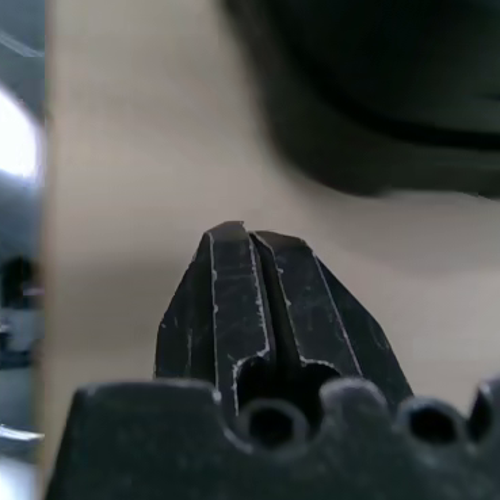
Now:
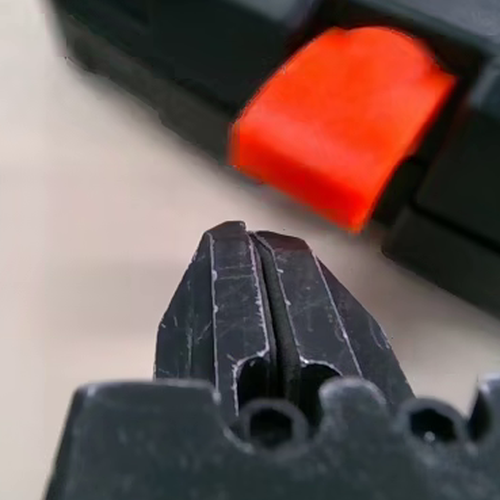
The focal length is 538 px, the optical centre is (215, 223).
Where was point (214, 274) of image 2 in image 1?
on the gripper
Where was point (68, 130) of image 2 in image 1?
out of view
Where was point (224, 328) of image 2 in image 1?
on the gripper
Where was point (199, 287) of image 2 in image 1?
on the gripper
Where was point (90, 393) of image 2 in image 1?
on the gripper
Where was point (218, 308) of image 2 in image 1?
on the gripper
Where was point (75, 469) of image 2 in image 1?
on the gripper
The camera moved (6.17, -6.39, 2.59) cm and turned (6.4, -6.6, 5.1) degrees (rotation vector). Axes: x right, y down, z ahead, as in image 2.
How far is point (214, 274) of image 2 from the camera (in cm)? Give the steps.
Match in image 1: it moves with the camera, so can't triangulate
Depth ≈ 7.9 cm
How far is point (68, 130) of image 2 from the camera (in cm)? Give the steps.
Match in image 1: out of view, so can't triangulate
Depth ≈ 16.8 cm
